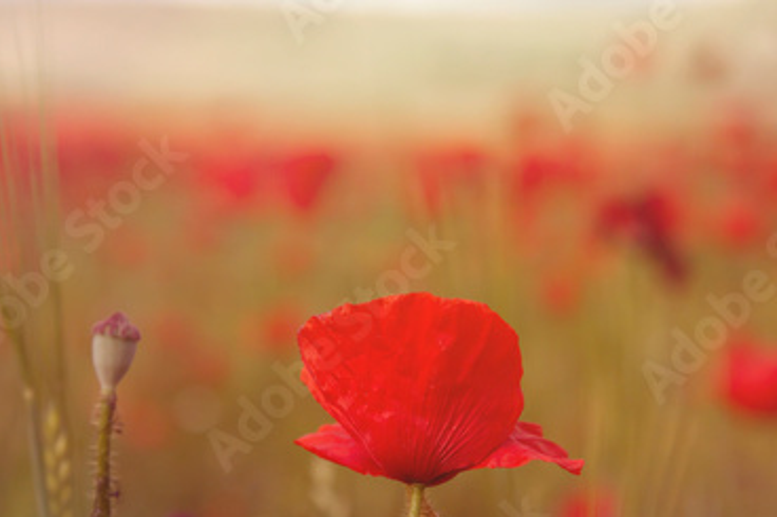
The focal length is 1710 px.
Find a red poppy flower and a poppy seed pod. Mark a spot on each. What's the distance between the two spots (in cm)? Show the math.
Red poppy flower: pixel (419, 389), depth ≈ 39.6 cm
Poppy seed pod: pixel (112, 349), depth ≈ 37.2 cm
Gap in the image plane ≈ 6.8 cm
Depth gap = 39.6 - 37.2 = 2.4 cm
Straight-line distance = sqrt(gap in the image plane^2 + depth gap^2) = sqrt(6.8^2 + 2.4^2) = 7.2 cm
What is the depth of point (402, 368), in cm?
39.2
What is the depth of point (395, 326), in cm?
39.1
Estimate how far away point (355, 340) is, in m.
0.390
